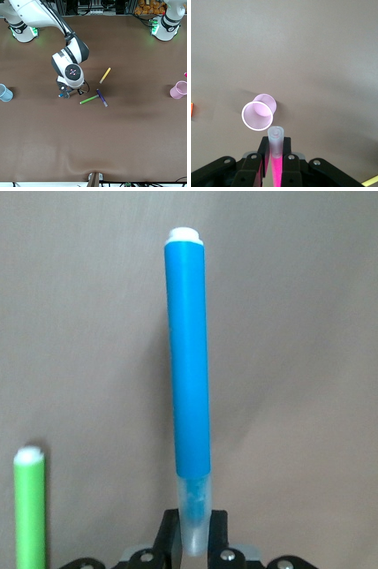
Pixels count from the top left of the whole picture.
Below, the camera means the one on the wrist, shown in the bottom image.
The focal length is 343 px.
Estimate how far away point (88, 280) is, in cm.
19.4
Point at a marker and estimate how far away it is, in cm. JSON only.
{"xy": [188, 385], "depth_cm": 12.2}
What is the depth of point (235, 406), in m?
0.23
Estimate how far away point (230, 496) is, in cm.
23.4
